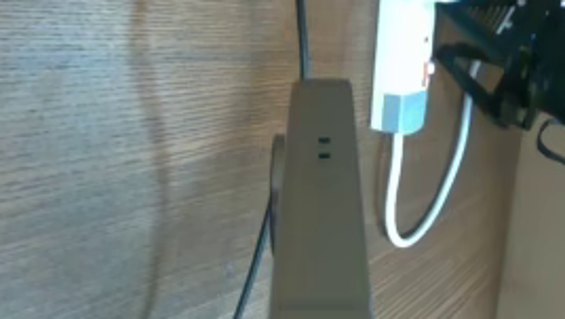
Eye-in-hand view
Tell me if the spot at (553, 292) is nearer to the camera than 200 cm. Format: JSON
Answer:
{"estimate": true}
Could you estimate how far the spot at (195, 254) is from the camera in cm? Format: JSON
Answer:
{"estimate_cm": 36.9}
Based on this photo, what's the distance between the spot at (45, 288) and the spot at (169, 176) in cm? Format: JSON
Answer:
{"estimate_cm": 8.0}
What is the depth value of the spot at (549, 49) in cm? Format: JSON
Answer:
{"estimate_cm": 47.7}
